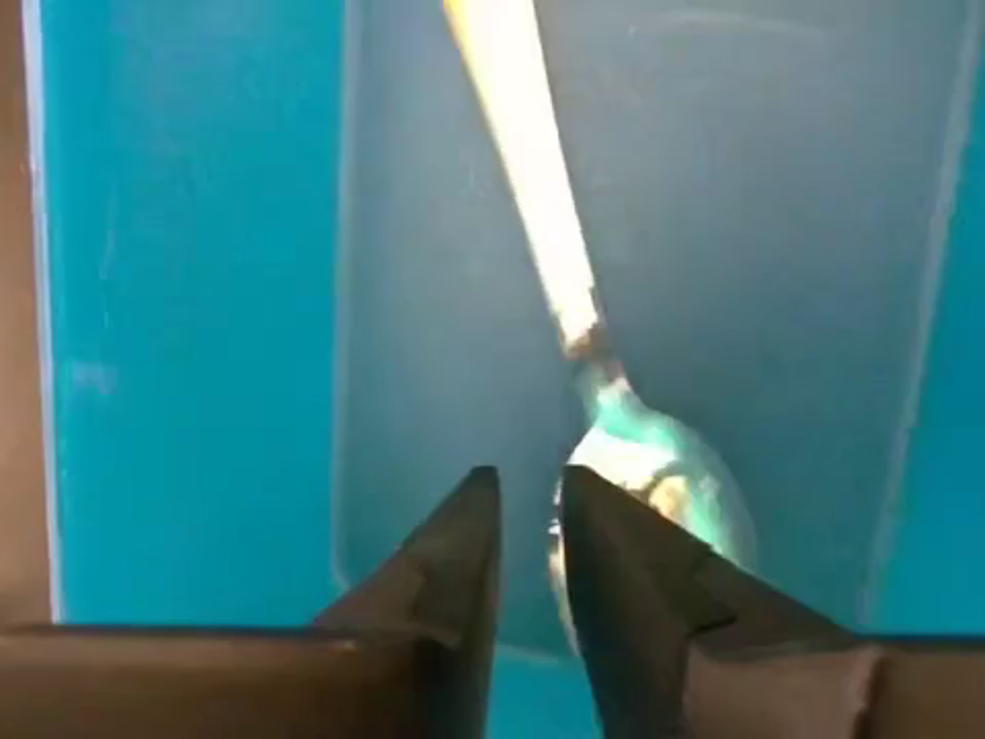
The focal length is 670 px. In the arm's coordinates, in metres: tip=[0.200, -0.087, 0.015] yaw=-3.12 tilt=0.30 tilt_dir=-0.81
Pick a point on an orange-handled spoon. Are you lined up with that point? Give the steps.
Orange-handled spoon: pixel (573, 308)
Spot straight below the gripper: (545, 444)
Error right in the image ≈ 0.006 m
Error up in the image ≈ 0.029 m
Image right, in the arm's axes = (cos(yaw), sin(yaw)) = (cos(-3.12), sin(-3.12)) = (-1.000, -0.022)
Image up, in the arm's axes = (-sin(yaw), cos(yaw)) = (0.022, -1.000)
Move = error right × image right + error up × image up = 0.006 × (-1.000, -0.022) + 0.029 × (0.022, -1.000) = (-0.005, -0.029) m
Target = tip + move = (0.200, -0.087) + (-0.005, -0.029) = (0.195, -0.116) m
Length of the move = √((-0.005)² + (-0.029)²) = 0.029 m
Lined up (within 0.02 m)? 0.029 ≥ 0.02, so no
